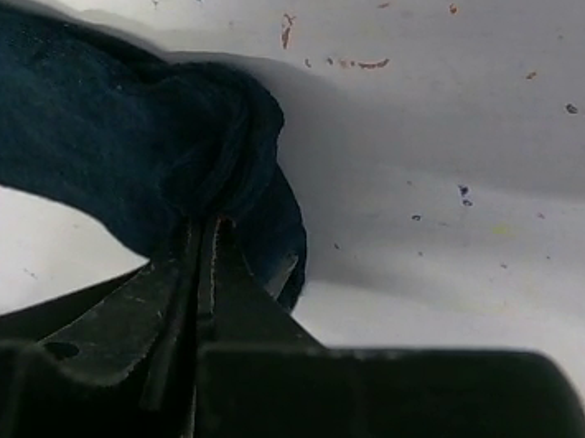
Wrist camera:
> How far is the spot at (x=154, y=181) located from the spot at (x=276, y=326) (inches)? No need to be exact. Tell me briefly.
Roughly 4 inches.
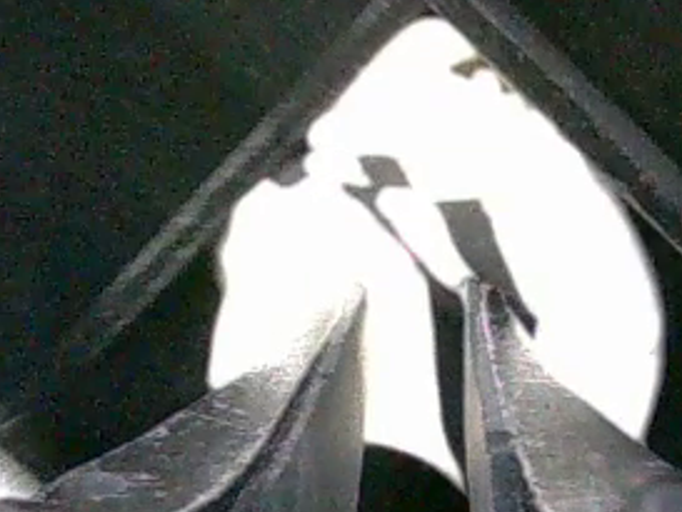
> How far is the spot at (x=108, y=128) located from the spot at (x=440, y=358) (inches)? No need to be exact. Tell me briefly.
Roughly 3 inches.
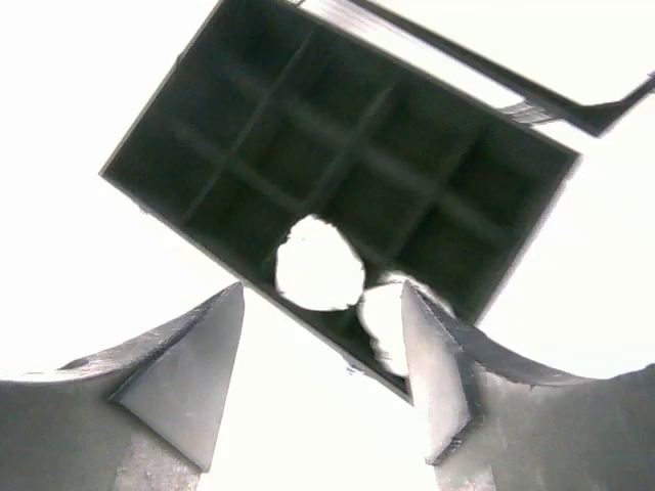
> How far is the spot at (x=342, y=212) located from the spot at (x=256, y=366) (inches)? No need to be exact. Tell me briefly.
Roughly 7 inches.
